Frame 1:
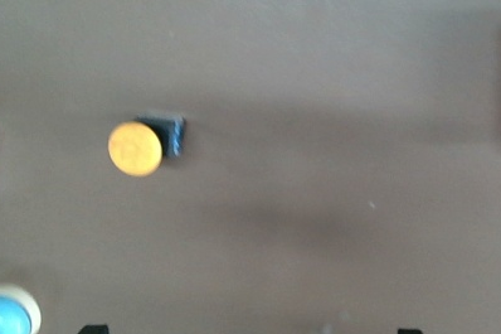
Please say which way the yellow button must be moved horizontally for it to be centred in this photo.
Right

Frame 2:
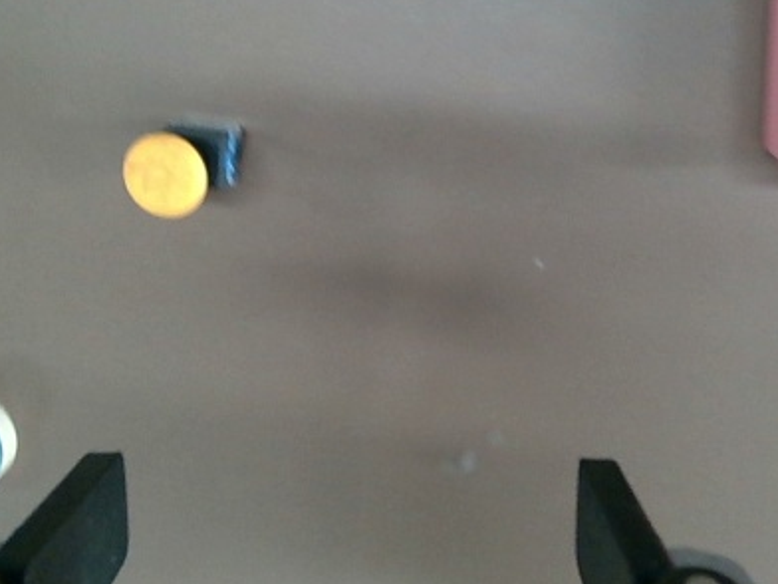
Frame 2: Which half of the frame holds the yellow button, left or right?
Left

